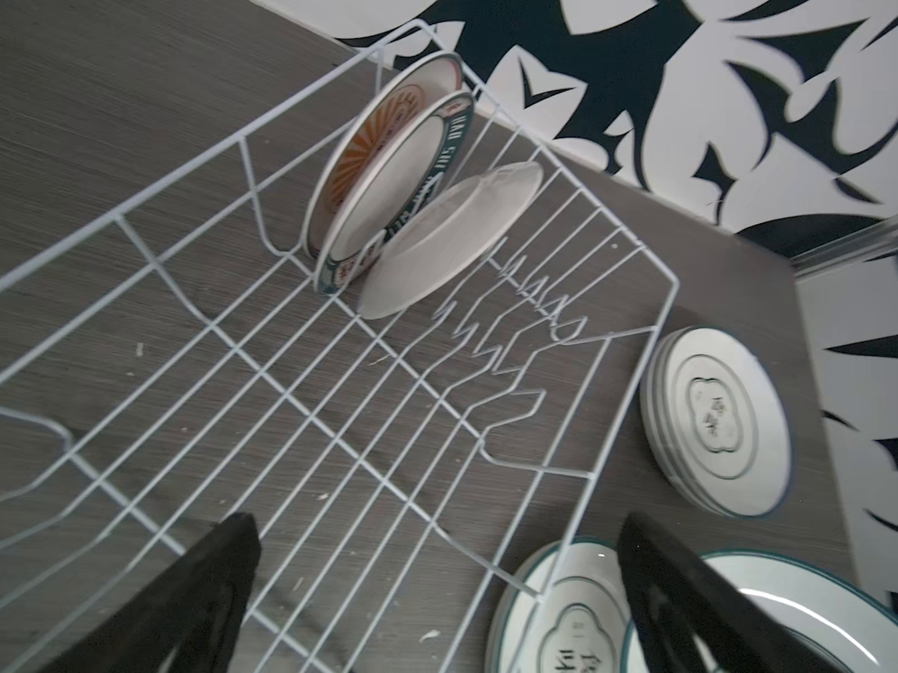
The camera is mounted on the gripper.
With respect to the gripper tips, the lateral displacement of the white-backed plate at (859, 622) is 12.8 inches right.
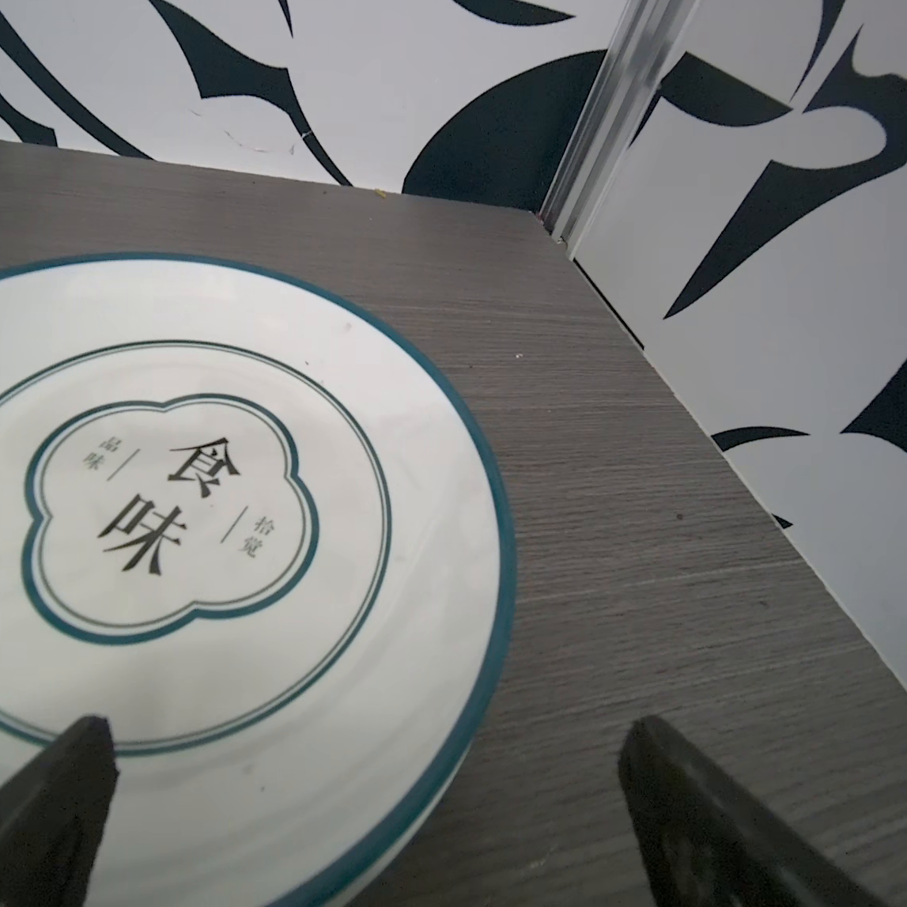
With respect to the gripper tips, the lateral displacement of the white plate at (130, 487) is 3.0 inches left.
